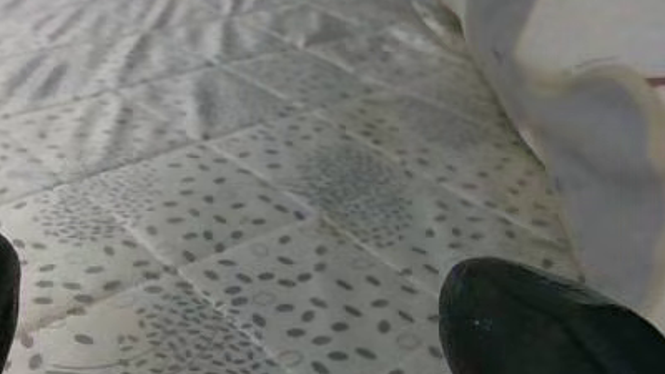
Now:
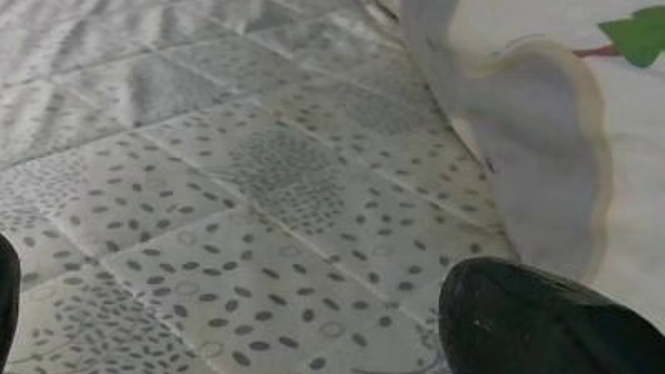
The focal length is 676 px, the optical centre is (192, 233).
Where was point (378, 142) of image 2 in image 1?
[443, 155]
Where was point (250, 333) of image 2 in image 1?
[327, 343]
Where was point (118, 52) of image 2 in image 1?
[182, 66]
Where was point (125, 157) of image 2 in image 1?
[196, 169]
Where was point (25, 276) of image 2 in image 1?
[107, 284]
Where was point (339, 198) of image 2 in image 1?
[408, 212]
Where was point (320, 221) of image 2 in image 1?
[390, 234]
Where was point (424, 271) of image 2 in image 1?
hidden
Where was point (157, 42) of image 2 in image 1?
[219, 56]
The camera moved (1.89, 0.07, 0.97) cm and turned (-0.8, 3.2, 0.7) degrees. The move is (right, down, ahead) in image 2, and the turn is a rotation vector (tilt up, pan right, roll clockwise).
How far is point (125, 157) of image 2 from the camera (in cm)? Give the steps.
In image 1: (196, 169)
Lens distortion: small
Corrected for the turn = (196, 169) rotated by (0.8, -3.2, -0.7) degrees = (157, 160)
Parallax in x = 157 - 125 = 32 px
Pixels from centre = 157 - 192 = -35 px
Depth = (focal length · move right - pixels from centre · move ahead) / parallax = (676 · 1.89 - (-35) · 0.97) / 32 = (1277.64 - (-33.95)) / 32 = 1311.59 / 32 = 41.0 cm
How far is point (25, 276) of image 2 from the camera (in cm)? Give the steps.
In image 1: (107, 284)
Lens distortion: small
Corrected for the turn = (107, 284) rotated by (0.8, -3.2, -0.7) degrees = (69, 276)
Parallax in x = 69 - 25 = 44 px
Pixels from centre = 69 - 192 = -123 px
Depth = (focal length · move right - pixels from centre · move ahead) / parallax = (676 · 1.89 - (-123) · 0.97) / 44 = (1277.64 - (-119.31)) / 44 = 1396.95 / 44 = 31.7 cm
